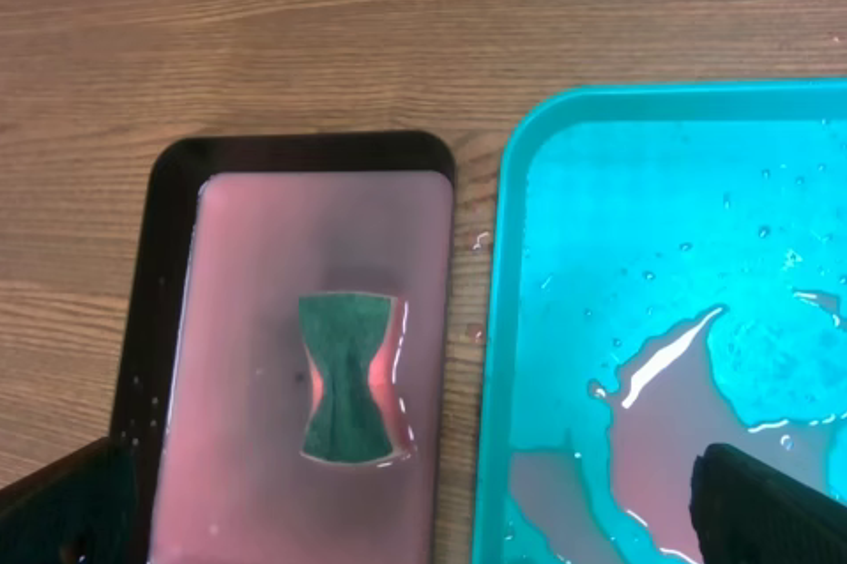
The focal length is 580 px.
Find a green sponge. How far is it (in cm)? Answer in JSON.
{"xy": [343, 319], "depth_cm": 30.4}
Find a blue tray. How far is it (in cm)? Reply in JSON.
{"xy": [736, 294], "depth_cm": 28.8}
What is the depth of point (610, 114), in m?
0.32
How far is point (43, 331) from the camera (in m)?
0.39
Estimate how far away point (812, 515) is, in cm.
6.9
